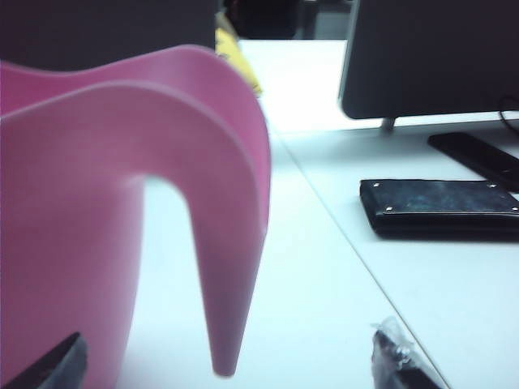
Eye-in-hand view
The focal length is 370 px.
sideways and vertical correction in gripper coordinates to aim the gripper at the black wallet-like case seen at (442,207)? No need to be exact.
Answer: right: 19 centimeters and down: 14 centimeters
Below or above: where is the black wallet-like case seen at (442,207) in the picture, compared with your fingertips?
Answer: above
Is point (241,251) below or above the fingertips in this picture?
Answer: above
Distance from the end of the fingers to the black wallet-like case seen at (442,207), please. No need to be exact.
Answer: 36 centimeters
